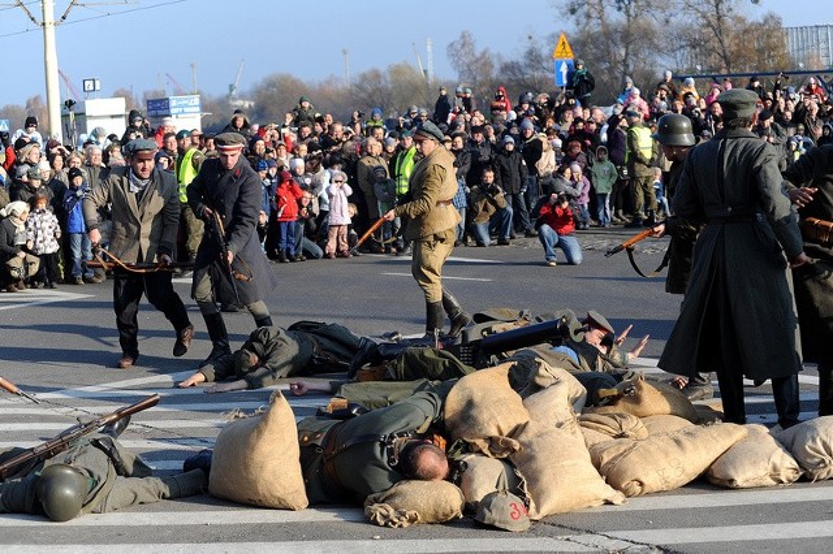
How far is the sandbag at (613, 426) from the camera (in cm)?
1535.9
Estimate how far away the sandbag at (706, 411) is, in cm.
1739.8
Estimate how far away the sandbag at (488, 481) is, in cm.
1380.5
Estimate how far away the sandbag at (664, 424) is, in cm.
1573.4
